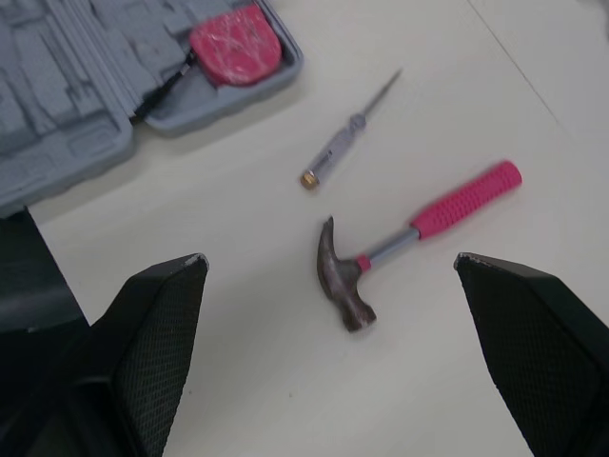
Euclidean distance the surface at (461, 215) to the surface at (538, 69): 18.3 centimetres
distance camera to the surface at (348, 16): 29.7 centimetres
closer: the surface at (538, 69) or the surface at (461, 215): the surface at (461, 215)
nearer the camera, the surface at (563, 134) or the surface at (367, 383): the surface at (367, 383)
sensor-to-surface at (274, 119) distance: 26.1 centimetres
distance the surface at (451, 104) to the surface at (563, 134): 11.0 centimetres
